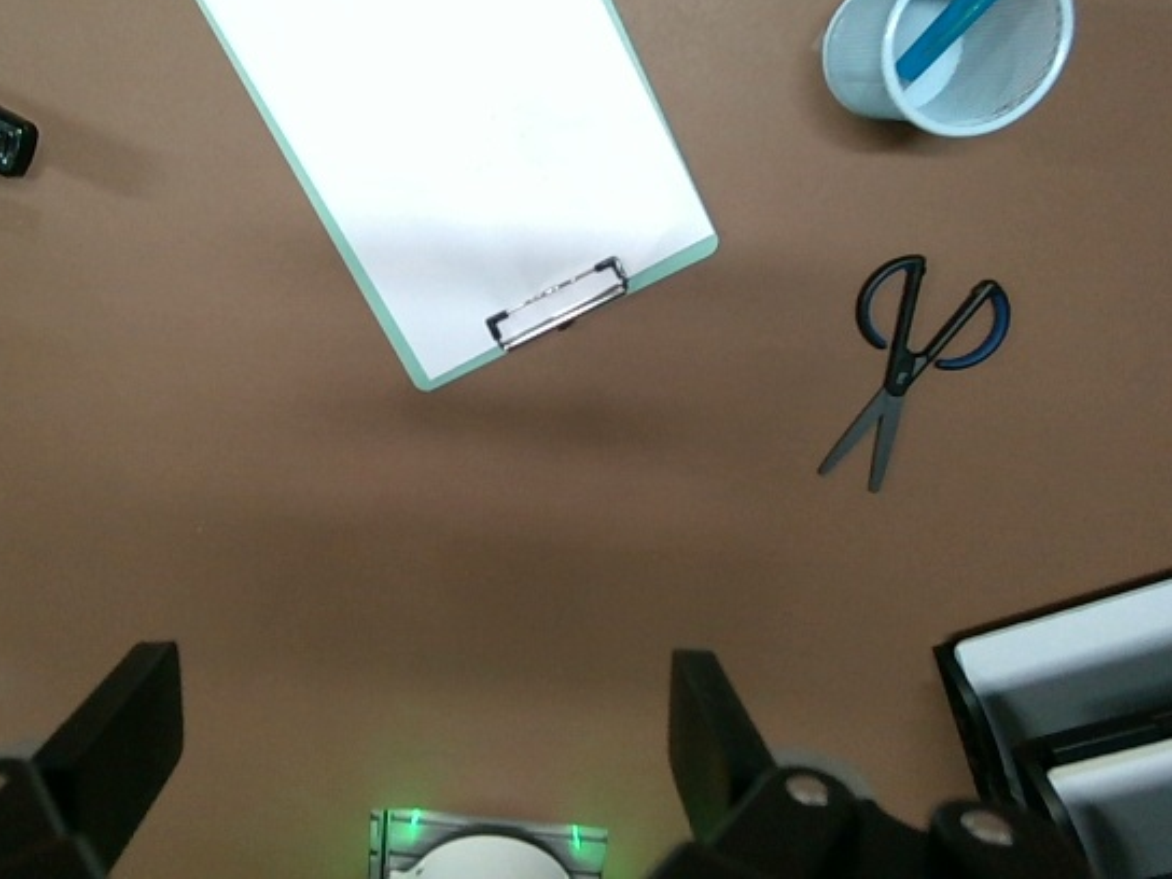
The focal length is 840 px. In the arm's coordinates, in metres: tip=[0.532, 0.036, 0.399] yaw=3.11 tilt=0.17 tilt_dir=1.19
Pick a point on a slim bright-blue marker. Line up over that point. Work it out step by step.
Slim bright-blue marker: at (972, 3)
Going straight down, the gripper lands at: (499, 292)
Error right in the picture ≈ 0.237 m
Error up in the picture ≈ 0.162 m
Picture right, in the arm's axes = (cos(yaw), sin(yaw)) = (cos(3.11), sin(3.11)) = (-1.000, 0.032)
Picture up, in the arm's axes = (-sin(yaw), cos(yaw)) = (-0.032, -1.000)
Move = error right · picture right + error up · picture up = 0.237 · (-1.000, 0.032) + 0.162 · (-0.032, -1.000) = (-0.242, -0.154) m
Goal = tip + move = (0.532, 0.036) + (-0.242, -0.154) = (0.290, -0.118) m
Distance to move = √((-0.242)² + (-0.154)²) = 0.287 m
Lined up to begin with (within 0.02 m)? 0.287 ≥ 0.02, so no
